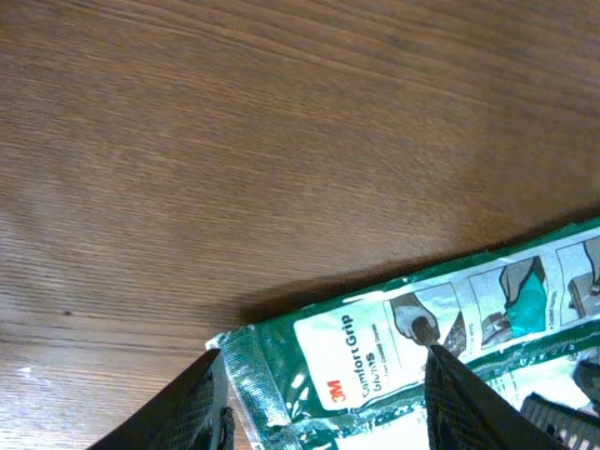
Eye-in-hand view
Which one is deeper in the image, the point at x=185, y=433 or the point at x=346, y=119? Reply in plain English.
In this photo, of the point at x=346, y=119 and the point at x=185, y=433, the more distant one is the point at x=346, y=119.
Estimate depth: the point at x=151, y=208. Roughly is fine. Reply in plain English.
From the viewpoint of this photo, the point at x=151, y=208 is 21 centimeters away.
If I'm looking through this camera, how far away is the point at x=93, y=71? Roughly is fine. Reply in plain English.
In this image, the depth of the point at x=93, y=71 is roughly 19 centimeters.
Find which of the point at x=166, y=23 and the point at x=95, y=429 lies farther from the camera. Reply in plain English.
Ranking the point at x=166, y=23 and the point at x=95, y=429 by depth, the farther comes out as the point at x=95, y=429.
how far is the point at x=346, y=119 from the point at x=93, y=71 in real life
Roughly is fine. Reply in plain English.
A string stretched from the point at x=93, y=71 to the point at x=346, y=119 would measure 12 centimeters.
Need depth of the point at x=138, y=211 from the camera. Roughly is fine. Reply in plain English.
The range from the camera to the point at x=138, y=211 is 21 centimeters.
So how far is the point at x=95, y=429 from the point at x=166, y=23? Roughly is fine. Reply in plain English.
A string stretched from the point at x=95, y=429 to the point at x=166, y=23 would measure 22 centimeters.
